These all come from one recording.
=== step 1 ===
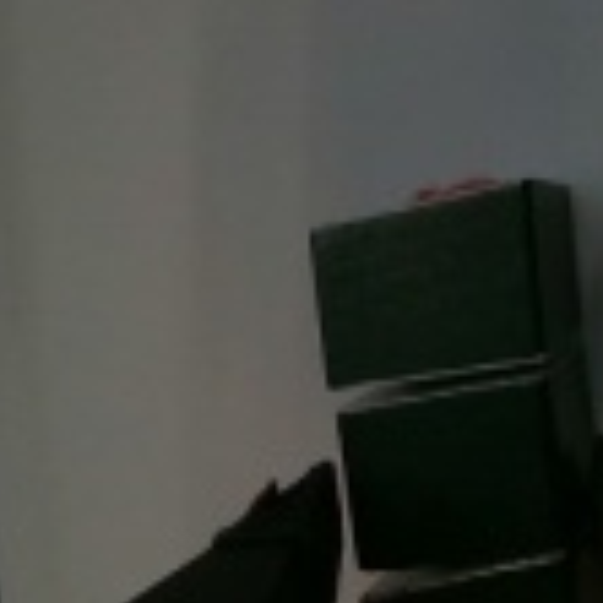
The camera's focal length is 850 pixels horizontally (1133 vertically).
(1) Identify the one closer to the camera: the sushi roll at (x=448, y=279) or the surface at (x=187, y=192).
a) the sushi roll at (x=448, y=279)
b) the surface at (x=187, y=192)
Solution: a
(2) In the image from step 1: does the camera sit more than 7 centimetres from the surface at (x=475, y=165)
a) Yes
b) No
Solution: a
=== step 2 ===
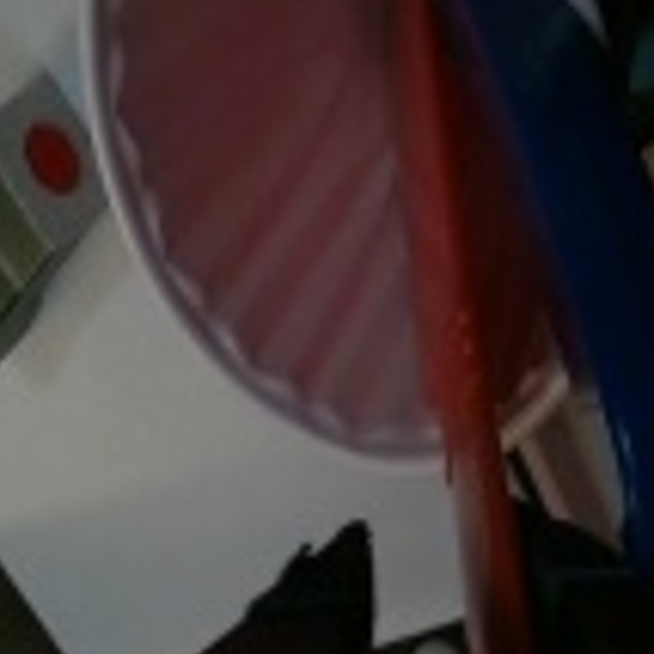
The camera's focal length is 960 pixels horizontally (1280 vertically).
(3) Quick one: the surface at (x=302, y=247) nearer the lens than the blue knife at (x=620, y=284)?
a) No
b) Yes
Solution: a
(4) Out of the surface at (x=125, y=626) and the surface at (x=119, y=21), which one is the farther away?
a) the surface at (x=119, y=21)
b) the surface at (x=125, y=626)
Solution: b
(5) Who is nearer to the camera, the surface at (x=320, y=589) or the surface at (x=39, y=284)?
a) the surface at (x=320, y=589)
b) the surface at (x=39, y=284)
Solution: a
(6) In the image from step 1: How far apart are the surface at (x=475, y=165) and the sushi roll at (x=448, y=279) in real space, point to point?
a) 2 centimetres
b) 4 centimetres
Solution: b
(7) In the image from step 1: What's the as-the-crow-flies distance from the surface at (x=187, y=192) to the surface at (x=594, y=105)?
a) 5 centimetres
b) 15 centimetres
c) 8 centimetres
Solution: c
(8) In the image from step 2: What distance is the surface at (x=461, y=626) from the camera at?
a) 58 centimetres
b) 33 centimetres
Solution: b
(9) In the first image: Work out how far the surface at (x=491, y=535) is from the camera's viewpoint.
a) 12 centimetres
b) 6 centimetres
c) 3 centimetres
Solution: a
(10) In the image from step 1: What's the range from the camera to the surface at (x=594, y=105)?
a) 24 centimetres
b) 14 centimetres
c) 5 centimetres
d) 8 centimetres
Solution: b
